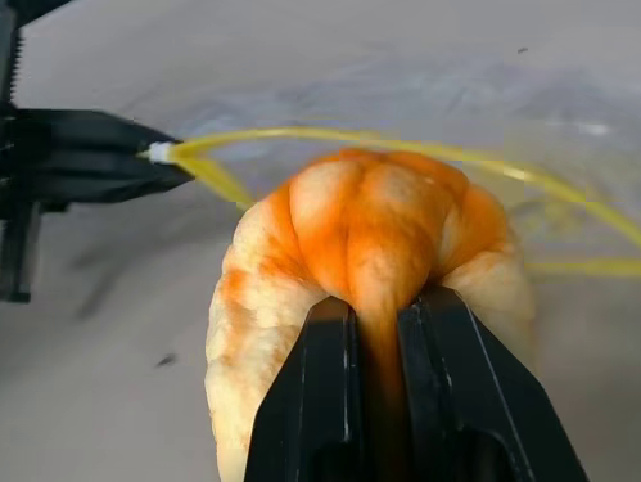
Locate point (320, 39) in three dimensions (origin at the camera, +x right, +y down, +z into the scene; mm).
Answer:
(0, -140, 356)

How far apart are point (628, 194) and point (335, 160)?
146 millimetres

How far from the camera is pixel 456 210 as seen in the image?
0.328ft

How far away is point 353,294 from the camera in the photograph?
86 millimetres

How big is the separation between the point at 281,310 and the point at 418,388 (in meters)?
0.037

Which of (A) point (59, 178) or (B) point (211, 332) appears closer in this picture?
(B) point (211, 332)

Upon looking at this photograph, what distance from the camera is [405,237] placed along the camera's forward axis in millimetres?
88

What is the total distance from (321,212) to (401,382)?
3.8 centimetres

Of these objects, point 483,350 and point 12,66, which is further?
point 12,66

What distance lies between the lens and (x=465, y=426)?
0.059 meters

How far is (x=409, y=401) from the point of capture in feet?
0.214

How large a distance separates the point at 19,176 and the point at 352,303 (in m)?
0.180

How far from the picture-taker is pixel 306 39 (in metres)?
0.362

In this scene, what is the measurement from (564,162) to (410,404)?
185 millimetres

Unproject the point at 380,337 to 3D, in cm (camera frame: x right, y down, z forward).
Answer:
(1.0, 1.5, 7.9)

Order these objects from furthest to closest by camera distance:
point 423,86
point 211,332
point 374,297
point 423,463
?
point 423,86 > point 211,332 > point 374,297 > point 423,463

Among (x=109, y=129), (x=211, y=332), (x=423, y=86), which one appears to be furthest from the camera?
(x=423, y=86)

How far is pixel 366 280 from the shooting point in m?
0.084

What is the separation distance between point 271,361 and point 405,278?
29 mm

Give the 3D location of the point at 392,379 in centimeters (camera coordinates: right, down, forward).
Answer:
(1.1, 2.1, 7.4)

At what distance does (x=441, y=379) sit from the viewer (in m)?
0.065

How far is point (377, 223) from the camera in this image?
90mm

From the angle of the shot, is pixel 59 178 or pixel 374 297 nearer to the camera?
pixel 374 297
